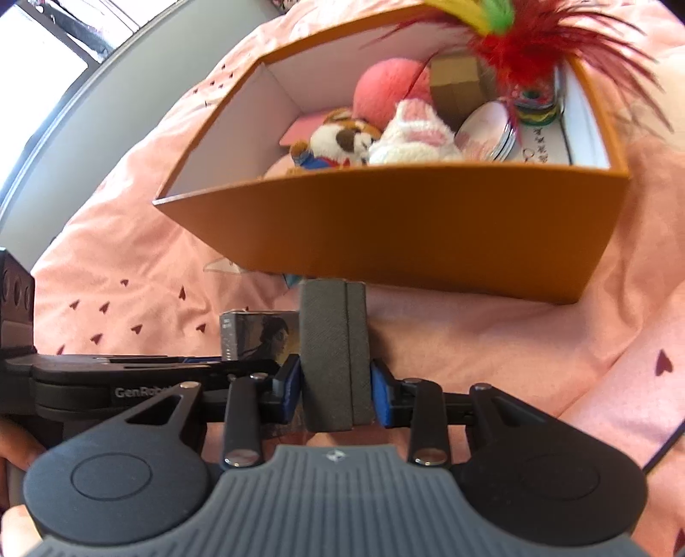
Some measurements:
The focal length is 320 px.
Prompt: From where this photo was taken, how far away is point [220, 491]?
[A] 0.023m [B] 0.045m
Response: B

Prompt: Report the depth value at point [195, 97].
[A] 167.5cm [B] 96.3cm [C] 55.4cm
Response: C

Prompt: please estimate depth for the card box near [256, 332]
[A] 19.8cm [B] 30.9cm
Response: A

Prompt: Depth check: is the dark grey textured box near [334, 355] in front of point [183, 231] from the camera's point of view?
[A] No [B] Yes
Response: B

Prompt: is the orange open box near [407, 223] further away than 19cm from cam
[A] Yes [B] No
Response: B

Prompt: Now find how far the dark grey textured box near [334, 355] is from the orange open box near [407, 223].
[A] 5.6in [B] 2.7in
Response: B

